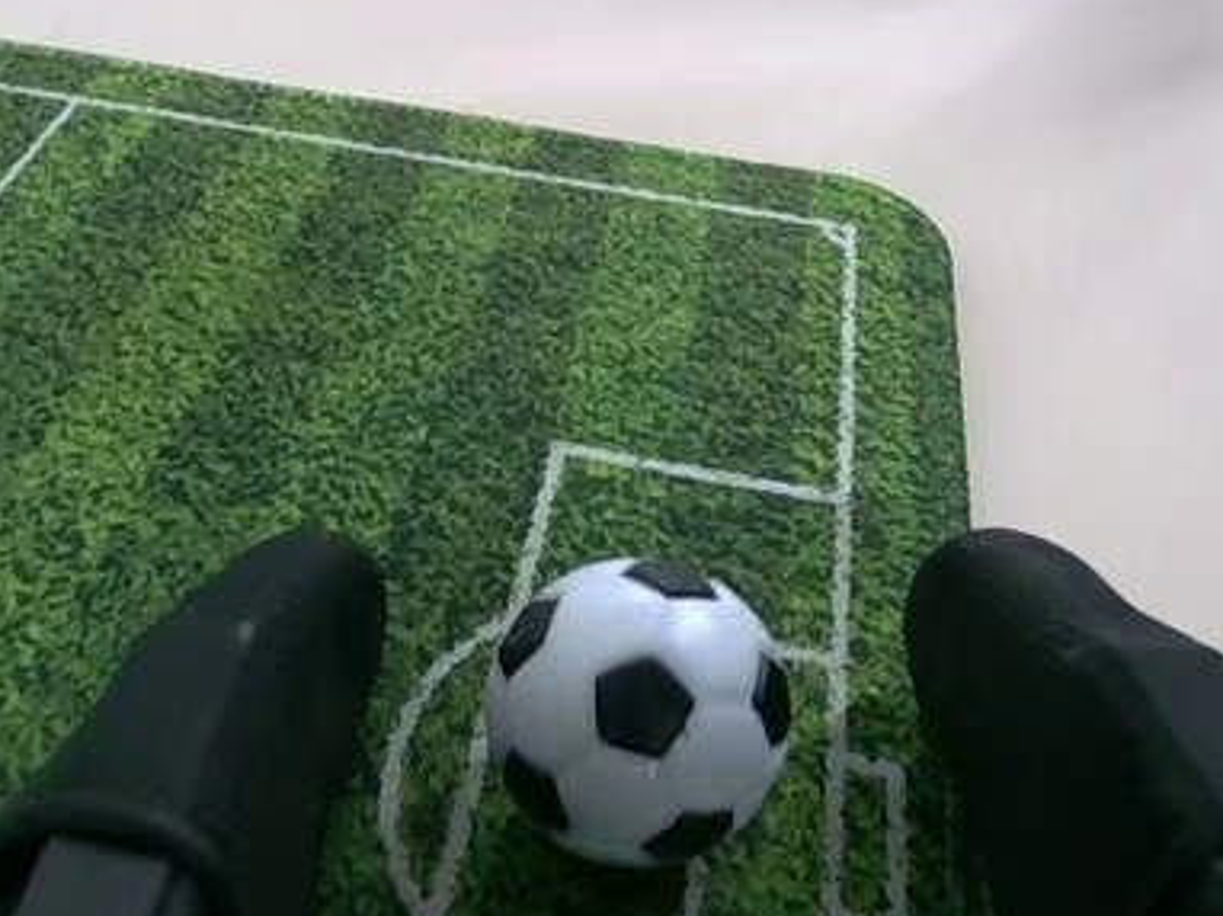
I'm wondering whether the soccer ball is less wide than 40 mm. yes
